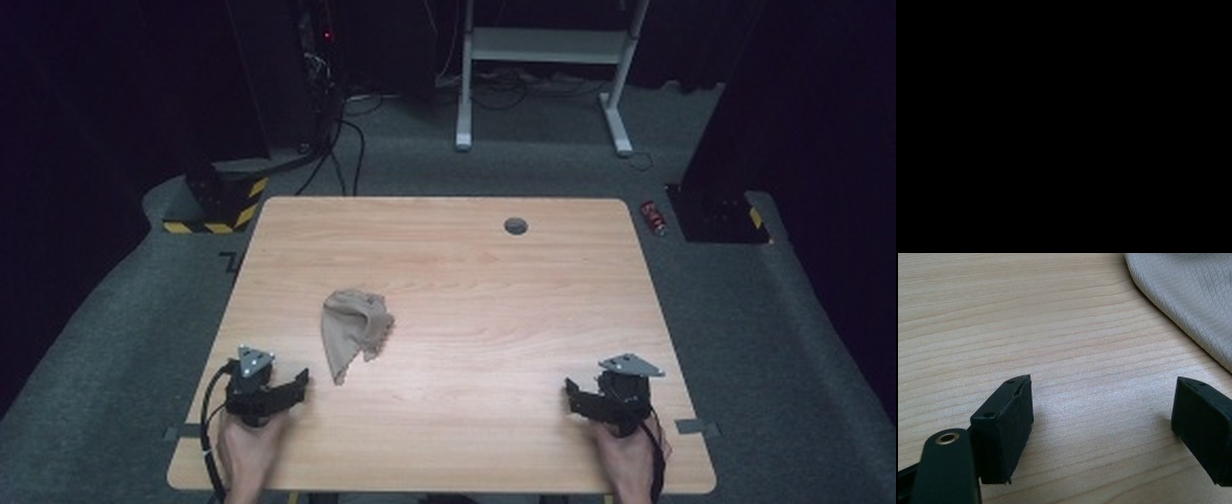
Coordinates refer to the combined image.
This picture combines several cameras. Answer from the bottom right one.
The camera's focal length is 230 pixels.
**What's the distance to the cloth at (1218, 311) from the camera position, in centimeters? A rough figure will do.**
13 cm.

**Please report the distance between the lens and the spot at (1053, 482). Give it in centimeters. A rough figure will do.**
9 cm.

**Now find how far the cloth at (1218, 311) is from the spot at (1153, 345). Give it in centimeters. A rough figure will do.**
5 cm.

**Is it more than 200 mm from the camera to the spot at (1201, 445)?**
No.

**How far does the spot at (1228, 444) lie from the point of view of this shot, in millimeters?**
60 mm.

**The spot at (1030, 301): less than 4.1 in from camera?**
No.

